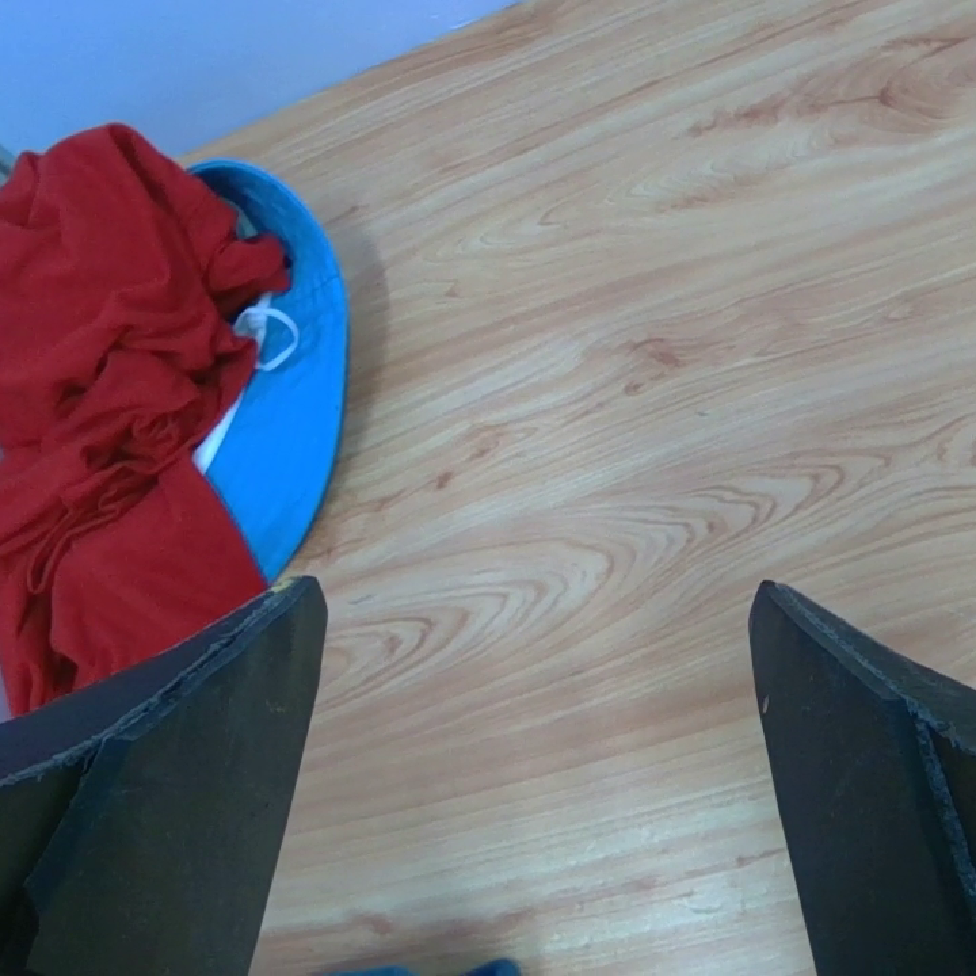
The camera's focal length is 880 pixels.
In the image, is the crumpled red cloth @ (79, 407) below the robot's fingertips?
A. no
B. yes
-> A
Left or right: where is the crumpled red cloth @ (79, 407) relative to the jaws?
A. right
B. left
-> B
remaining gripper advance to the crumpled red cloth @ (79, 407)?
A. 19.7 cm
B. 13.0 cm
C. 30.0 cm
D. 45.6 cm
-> A
